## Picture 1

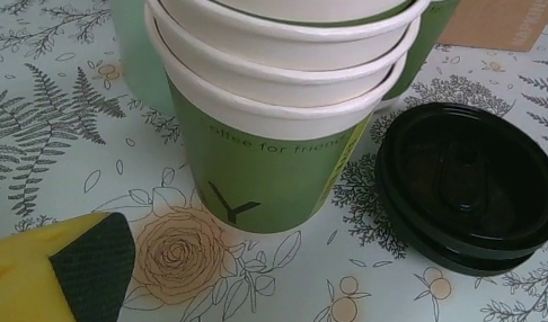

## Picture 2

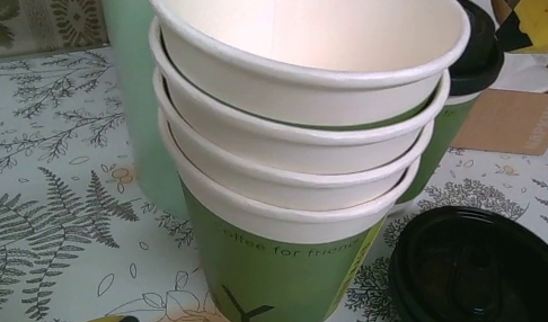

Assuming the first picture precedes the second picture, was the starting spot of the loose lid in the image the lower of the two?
No
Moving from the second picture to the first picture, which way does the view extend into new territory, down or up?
Down
